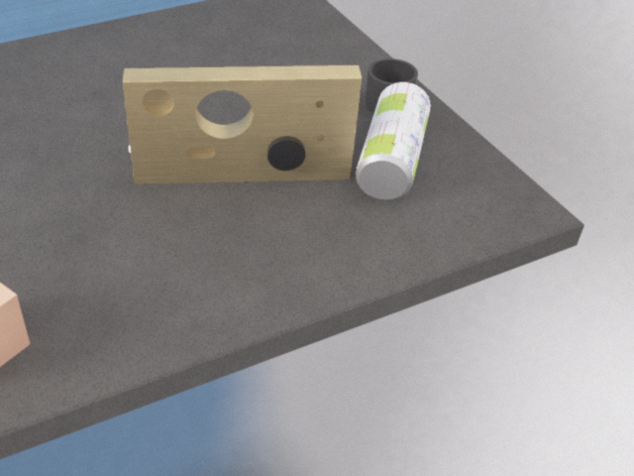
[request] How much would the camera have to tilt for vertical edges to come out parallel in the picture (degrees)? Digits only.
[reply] 43
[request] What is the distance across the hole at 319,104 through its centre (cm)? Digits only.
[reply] 0.8
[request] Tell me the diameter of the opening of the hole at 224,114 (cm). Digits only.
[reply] 5.2
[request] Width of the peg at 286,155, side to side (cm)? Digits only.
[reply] 3.6
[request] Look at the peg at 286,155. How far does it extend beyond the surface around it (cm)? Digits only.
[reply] 0.7
